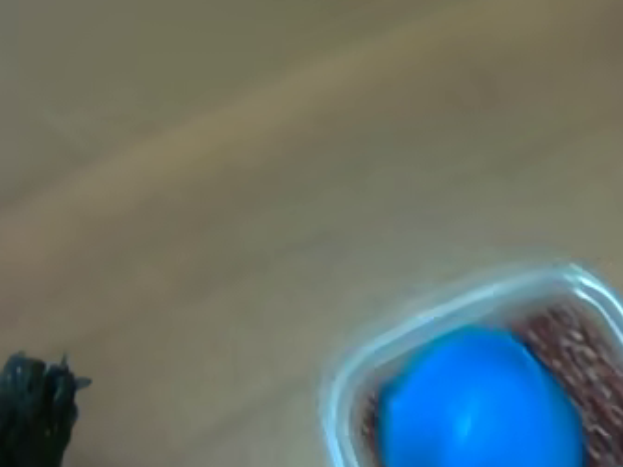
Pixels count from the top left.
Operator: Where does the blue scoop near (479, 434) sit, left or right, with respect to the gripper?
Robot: Should be right.
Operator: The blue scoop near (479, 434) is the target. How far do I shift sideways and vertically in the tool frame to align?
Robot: It's 0.050 m to the right and 0.156 m down.
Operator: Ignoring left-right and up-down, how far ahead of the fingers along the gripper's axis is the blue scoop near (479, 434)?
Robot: That'd be 0.132 m.
